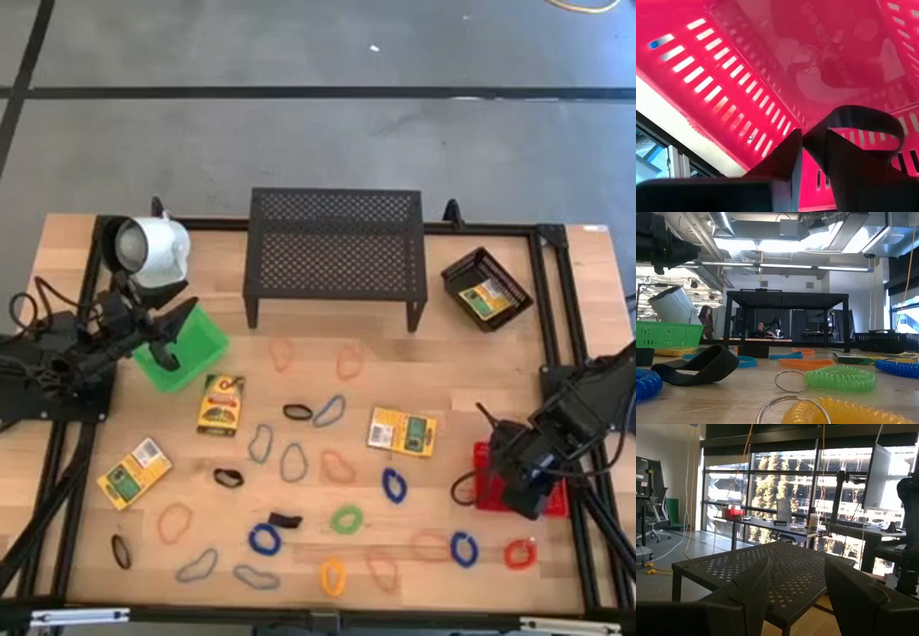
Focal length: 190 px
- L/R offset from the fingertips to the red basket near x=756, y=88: left: 3.9 cm
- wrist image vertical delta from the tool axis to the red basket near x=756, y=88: up: 1.9 cm
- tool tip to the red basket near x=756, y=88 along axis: 3.3 cm
